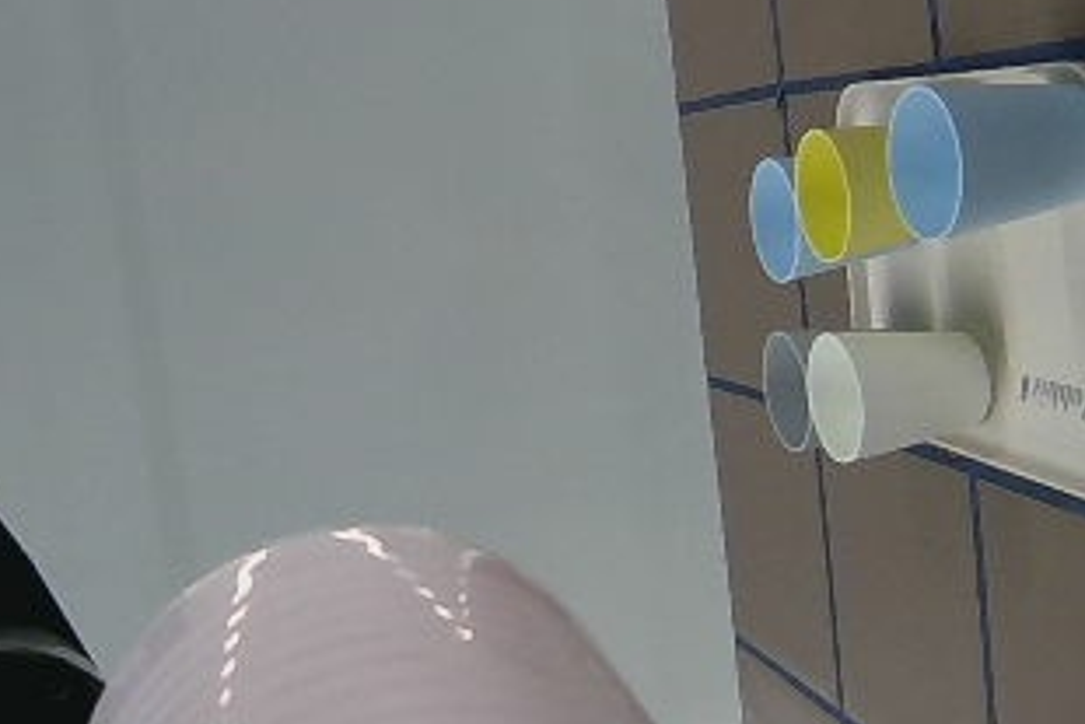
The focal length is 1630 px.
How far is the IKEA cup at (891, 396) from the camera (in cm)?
89.7
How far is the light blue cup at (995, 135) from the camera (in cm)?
77.3
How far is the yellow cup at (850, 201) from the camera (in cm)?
90.7
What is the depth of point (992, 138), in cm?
75.9
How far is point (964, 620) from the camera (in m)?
1.01
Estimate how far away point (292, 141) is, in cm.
216.4
